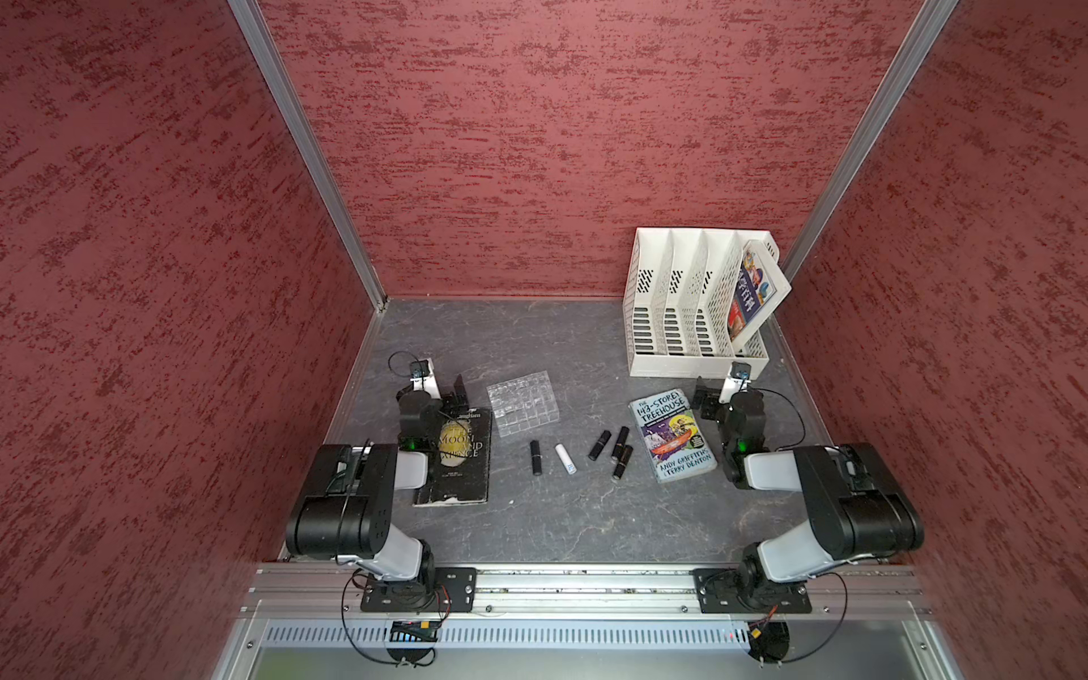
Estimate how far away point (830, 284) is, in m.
1.016
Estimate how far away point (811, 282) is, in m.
1.096
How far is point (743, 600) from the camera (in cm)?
72.9
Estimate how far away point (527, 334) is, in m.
1.160
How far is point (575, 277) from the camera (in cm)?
121.2
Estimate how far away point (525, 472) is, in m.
0.898
